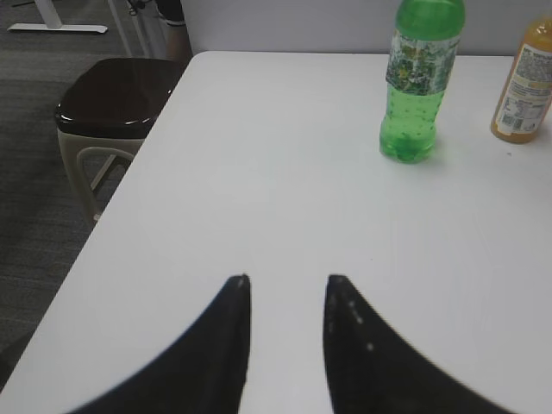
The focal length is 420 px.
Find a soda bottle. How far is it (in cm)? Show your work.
Location: (418, 81)
Endpoints: (385, 73), (447, 84)
Span in the image = sqrt((447 - 385)^2 + (84 - 73)^2) = 63 px
Real span: about 5.9 cm
Depth = focal length * real span / span in the image = 420 * 5.9 / 63 = 39.3 cm
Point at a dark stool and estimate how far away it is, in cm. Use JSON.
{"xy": [116, 96], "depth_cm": 88.6}
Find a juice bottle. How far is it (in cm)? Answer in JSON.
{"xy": [526, 81], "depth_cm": 43.6}
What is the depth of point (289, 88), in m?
0.59
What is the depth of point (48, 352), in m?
0.35
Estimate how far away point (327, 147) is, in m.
0.50
